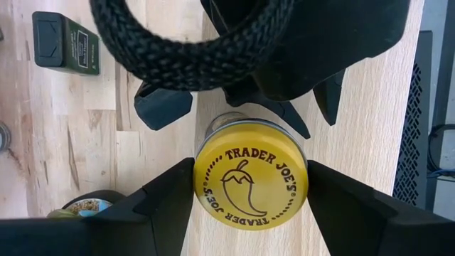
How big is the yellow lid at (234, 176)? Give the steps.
Actual span ≈ 4.6 cm
Edge pixels: (194, 176), (306, 176)
Apparent span = 306 − 194 = 112 px
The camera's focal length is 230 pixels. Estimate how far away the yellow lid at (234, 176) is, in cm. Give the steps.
Distance from the camera = focal length × actual span ÷ apparent span = 230 × 4.6 ÷ 112 = 9.4 cm
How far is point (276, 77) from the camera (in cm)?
7.1
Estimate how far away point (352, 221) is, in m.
0.070
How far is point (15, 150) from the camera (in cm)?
33.7
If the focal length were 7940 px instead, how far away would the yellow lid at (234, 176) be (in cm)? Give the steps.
Distance from the camera = focal length × actual span ÷ apparent span = 7940 × 4.6 ÷ 112 = 326.1 cm
